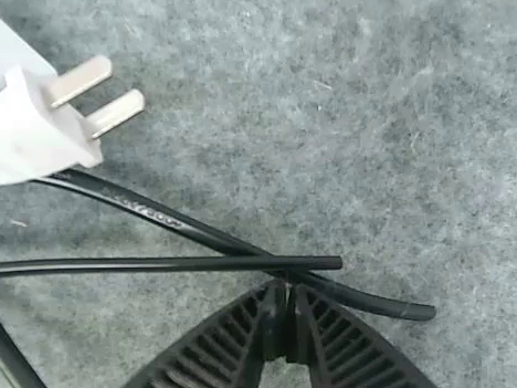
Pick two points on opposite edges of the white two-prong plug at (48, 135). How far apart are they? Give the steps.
Real size: about 2.0 cm
Edges: (34, 74), (57, 171)
Size in pixels = sqrt((57 - 34)^2 + (171 - 74)^2) = 100 px
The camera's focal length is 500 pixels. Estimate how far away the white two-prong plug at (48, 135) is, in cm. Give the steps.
Depth = focal length * real size / size in pixels = 500 * 2.0 / 100 = 10.0 cm
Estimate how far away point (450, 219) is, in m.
0.144
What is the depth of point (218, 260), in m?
0.122
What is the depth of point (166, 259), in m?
0.120
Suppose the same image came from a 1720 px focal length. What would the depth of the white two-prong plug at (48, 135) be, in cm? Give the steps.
Depth = focal length * real size / size in pixels = 1720 * 2.0 / 100 = 34.4 cm
